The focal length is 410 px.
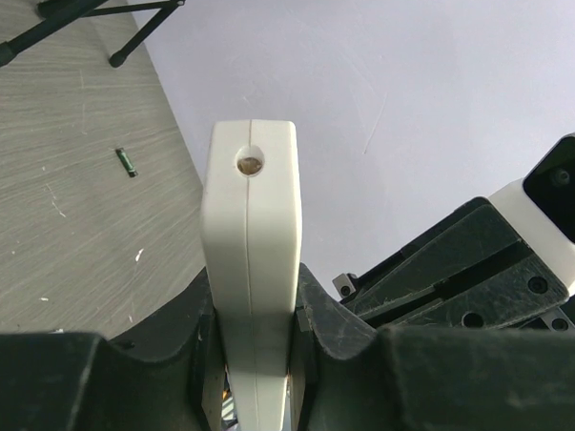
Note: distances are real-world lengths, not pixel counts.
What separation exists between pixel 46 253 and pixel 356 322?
1.269 ft

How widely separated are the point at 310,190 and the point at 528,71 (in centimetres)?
41.6

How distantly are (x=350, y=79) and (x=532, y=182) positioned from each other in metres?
0.572

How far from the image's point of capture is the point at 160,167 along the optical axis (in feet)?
2.148

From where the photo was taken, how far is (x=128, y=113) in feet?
1.978

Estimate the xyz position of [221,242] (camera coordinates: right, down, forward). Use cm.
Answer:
(-1.3, 0.5, 8.0)

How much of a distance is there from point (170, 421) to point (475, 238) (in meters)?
0.174

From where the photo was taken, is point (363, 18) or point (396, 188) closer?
point (363, 18)

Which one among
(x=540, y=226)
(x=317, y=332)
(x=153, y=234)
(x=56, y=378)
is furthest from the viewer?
(x=153, y=234)

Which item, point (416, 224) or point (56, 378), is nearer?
point (56, 378)

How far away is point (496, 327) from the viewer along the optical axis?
0.179 metres

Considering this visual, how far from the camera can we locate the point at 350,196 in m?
0.794

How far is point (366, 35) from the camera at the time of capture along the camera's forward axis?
710mm

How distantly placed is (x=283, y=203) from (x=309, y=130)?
0.704m

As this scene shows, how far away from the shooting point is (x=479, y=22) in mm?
690

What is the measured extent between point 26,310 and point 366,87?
0.619 metres

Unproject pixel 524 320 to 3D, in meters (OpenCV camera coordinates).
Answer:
(0.102, 0.045, 0.183)

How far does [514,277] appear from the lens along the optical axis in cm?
18.5

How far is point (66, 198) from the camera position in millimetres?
430

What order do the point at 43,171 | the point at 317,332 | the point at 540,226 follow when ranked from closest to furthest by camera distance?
the point at 317,332
the point at 540,226
the point at 43,171

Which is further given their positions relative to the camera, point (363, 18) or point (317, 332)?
point (363, 18)

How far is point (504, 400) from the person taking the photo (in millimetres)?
32

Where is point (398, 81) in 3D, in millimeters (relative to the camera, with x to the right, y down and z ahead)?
(192, -234, 729)
